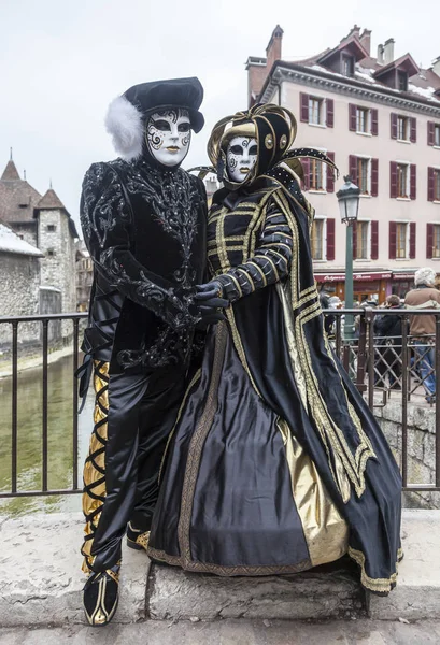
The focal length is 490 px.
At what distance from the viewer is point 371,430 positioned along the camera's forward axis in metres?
1.84

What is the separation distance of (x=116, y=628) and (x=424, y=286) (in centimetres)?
567

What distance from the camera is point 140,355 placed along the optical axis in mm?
1616

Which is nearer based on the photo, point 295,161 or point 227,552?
point 227,552

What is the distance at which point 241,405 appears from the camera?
1.75 m

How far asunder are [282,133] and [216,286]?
2.39 ft

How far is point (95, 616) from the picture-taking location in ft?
5.18

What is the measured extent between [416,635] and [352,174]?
2018 centimetres

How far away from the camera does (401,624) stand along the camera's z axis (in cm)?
167

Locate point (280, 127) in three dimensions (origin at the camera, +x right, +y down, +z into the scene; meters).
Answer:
(0.23, -0.75, 1.87)

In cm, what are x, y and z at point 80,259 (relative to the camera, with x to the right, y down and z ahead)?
(-1671, -752, 5809)

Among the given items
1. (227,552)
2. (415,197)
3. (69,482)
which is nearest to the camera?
(227,552)

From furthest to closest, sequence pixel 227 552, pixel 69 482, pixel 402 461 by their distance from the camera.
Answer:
pixel 69 482, pixel 402 461, pixel 227 552

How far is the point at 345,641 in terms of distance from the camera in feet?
5.15

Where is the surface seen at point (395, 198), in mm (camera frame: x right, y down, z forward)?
(7619, -5399, 21125)

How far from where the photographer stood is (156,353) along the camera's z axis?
1651 millimetres

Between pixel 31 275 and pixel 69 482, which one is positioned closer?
pixel 69 482

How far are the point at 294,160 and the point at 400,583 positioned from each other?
5.35ft

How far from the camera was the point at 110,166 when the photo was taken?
1.57m

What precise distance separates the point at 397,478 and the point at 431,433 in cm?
453

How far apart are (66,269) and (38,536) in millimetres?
36351

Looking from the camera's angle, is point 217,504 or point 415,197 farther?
point 415,197

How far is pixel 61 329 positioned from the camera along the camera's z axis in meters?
31.4
